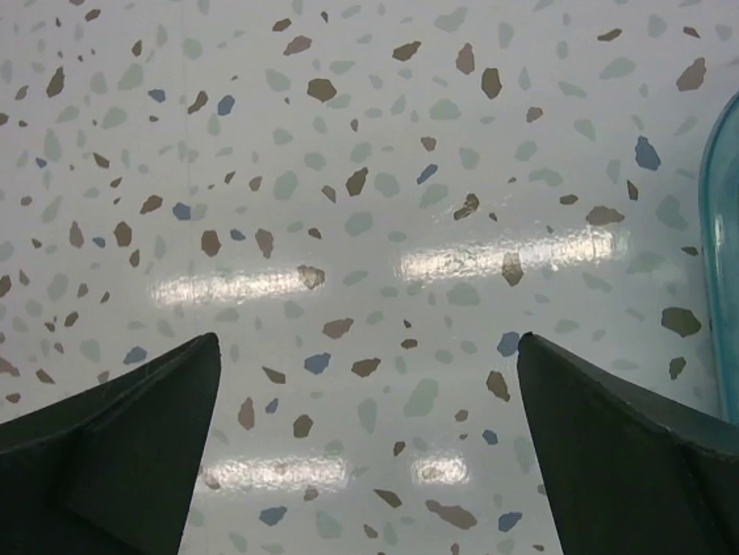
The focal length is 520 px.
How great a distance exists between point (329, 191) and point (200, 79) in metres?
0.131

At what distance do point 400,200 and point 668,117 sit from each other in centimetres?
16.6

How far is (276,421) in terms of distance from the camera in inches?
13.22

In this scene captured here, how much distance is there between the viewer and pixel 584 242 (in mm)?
306

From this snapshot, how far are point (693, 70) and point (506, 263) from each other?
15.7cm

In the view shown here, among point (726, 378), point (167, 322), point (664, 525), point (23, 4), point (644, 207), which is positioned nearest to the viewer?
point (664, 525)

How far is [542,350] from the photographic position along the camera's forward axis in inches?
5.18

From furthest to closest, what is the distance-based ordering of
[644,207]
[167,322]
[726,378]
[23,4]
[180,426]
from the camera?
[23,4], [167,322], [644,207], [726,378], [180,426]

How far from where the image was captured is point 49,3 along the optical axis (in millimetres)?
410

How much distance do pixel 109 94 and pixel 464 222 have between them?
28.3cm

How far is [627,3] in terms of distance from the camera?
12.38 inches

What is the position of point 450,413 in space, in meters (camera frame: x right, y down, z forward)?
(0.049, 0.083, 0.312)

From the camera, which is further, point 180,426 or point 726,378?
point 726,378

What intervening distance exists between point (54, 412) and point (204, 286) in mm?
273

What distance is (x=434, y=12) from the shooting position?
34.0 cm

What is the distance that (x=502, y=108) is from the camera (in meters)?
0.324

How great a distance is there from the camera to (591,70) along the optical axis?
1.034 feet

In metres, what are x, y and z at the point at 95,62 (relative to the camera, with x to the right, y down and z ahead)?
(-0.209, -0.164, 0.395)

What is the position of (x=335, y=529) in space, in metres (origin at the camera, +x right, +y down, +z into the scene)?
(-0.021, 0.158, 0.320)

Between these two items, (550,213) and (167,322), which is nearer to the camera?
(550,213)

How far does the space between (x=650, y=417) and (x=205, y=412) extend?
0.105 m

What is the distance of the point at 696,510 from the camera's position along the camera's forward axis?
0.223 feet
